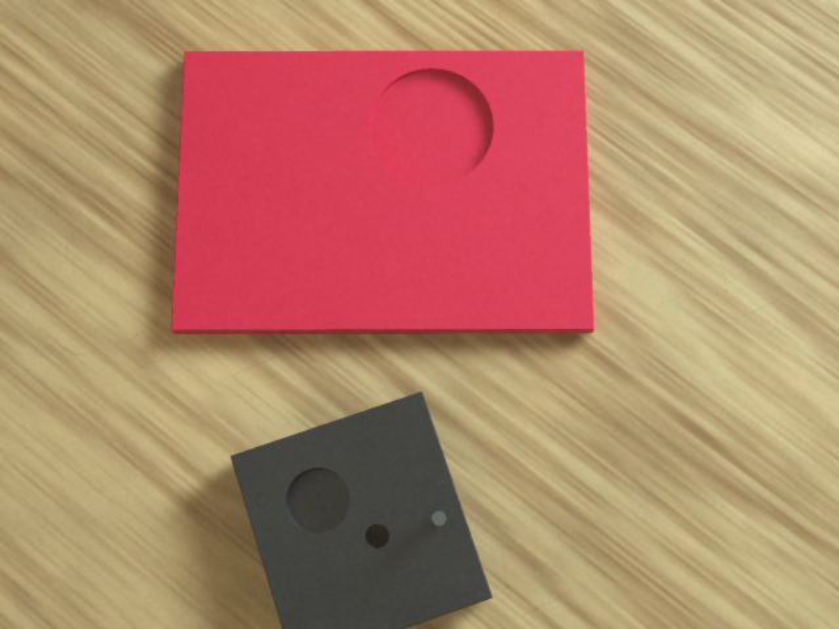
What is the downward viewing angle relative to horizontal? Around 78°.
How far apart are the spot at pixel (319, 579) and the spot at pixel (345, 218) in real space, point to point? Around 6 inches.
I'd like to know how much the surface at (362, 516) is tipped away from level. Around 0°.
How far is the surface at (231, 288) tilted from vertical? Around 90°.
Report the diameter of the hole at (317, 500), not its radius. Around 1 inch.
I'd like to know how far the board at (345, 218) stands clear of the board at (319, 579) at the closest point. Around 1 inch.
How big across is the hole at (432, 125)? Around 2 inches.
